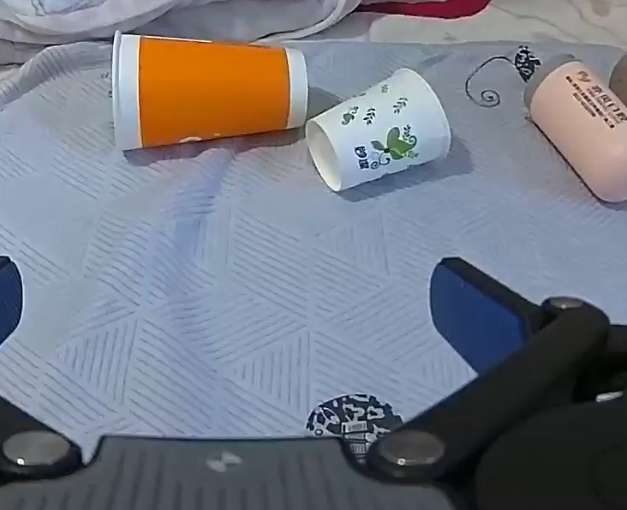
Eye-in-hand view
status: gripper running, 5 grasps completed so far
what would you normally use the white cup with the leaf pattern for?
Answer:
it's normally used for holding a drink.
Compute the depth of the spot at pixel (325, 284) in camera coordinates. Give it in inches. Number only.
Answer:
15.8
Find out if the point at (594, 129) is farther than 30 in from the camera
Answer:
No.
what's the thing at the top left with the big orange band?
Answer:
it's a paper cup lying on its side.
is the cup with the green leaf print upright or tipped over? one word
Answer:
tipped
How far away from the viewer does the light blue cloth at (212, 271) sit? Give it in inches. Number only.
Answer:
15.8
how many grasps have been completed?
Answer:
5 grasps
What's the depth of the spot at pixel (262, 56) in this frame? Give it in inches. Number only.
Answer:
17.2
